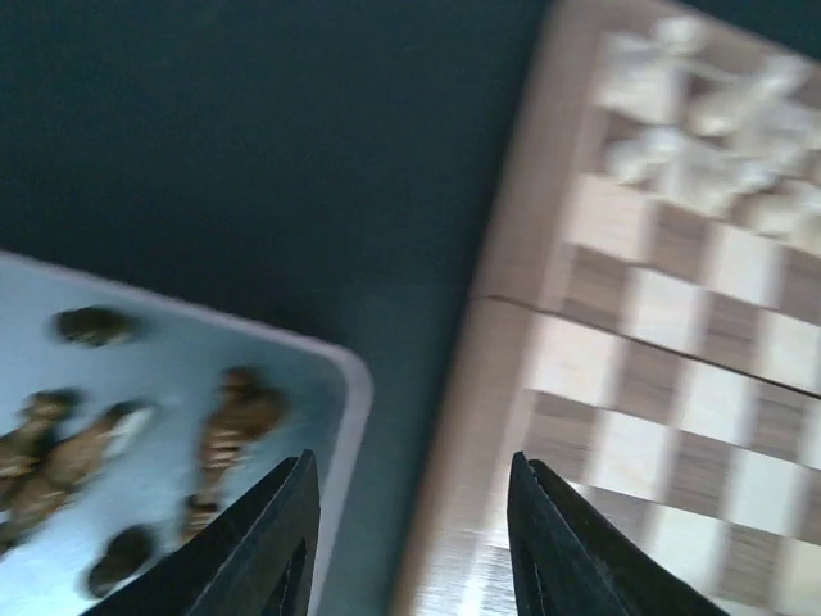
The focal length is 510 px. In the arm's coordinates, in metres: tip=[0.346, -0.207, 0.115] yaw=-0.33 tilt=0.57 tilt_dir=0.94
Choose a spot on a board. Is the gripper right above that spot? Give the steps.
Board: pixel (639, 349)
Going straight down, the gripper lands at: (366, 420)
Gap right in the image: about 0.103 m
Gap up in the image: about 0.029 m
Image right, in the arm's axes = (cos(yaw), sin(yaw)) = (cos(-0.33), sin(-0.33)) = (0.946, -0.324)
Image up, in the arm's axes = (-sin(yaw), cos(yaw)) = (0.324, 0.946)
Move = gap right * image right + gap up * image up = 0.103 * (0.946, -0.324) + 0.029 * (0.324, 0.946) = (0.107, -0.006) m
Goal = tip + move = (0.346, -0.207) + (0.107, -0.006) = (0.453, -0.213) m
Length of the move = sqrt(0.107^2 + (-0.006)^2) = 0.107 m
Lined up (within 0.02 m)? 0.107 >= 0.02, so no
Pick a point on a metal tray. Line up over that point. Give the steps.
Metal tray: pixel (169, 368)
Going straight down, the gripper lands at: (366, 420)
Gap right in the image: about -0.074 m
Gap up in the image: about 0.020 m
Image right, in the arm's axes = (cos(yaw), sin(yaw)) = (cos(-0.33), sin(-0.33)) = (0.946, -0.324)
Image up, in the arm's axes = (-sin(yaw), cos(yaw)) = (0.324, 0.946)
Move = gap right * image right + gap up * image up = -0.074 * (0.946, -0.324) + 0.020 * (0.324, 0.946) = (-0.064, 0.043) m
Goal = tip + move = (0.346, -0.207) + (-0.064, 0.043) = (0.282, -0.164) m
Length of the move = sqrt((-0.064)^2 + 0.043^2) = 0.077 m
Already lined up (within 0.02 m)? 0.077 >= 0.02, so no
